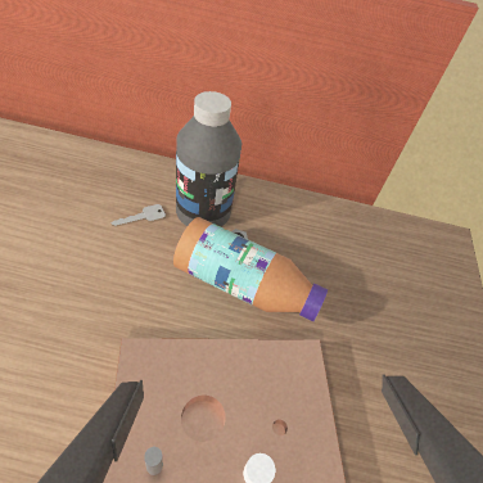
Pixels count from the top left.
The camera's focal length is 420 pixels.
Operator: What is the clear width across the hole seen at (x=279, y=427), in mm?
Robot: 11
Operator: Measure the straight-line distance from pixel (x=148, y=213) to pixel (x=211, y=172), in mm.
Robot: 97
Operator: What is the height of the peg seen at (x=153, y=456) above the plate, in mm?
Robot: 27
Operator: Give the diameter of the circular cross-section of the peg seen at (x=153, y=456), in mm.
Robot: 10
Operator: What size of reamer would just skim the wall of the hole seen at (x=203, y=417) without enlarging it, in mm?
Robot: 31
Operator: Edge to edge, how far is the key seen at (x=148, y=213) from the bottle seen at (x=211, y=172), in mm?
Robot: 12
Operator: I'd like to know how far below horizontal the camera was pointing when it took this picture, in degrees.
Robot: 51
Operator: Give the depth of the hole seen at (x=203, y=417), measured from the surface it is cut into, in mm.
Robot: 12
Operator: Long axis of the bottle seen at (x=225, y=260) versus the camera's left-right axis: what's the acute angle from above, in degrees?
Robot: 26
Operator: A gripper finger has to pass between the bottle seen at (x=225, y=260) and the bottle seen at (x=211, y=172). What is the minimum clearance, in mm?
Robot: 13
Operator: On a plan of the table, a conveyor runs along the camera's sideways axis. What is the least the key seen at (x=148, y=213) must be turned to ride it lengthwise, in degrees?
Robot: 26
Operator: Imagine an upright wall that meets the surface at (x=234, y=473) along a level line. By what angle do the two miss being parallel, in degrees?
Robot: 90
